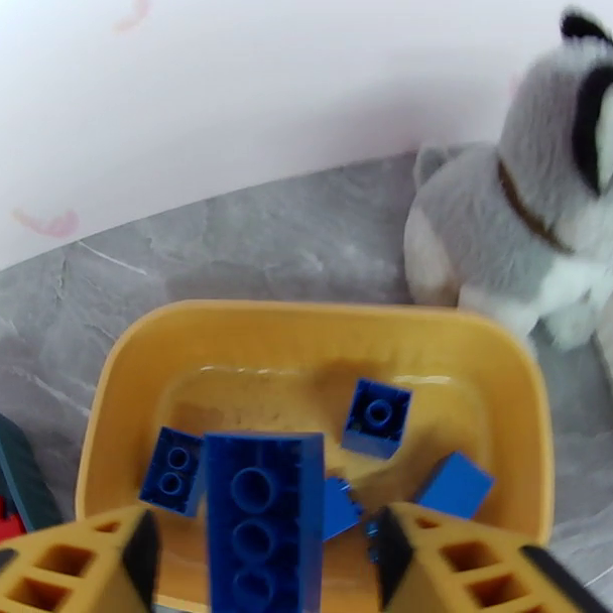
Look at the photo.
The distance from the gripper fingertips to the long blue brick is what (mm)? 6
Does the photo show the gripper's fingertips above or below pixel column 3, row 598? above
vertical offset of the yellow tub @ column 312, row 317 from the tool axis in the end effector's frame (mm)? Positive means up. -21
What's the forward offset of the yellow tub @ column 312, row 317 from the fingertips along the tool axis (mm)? 145
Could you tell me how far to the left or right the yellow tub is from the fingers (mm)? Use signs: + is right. +21
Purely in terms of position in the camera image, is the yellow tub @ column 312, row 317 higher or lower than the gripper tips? higher
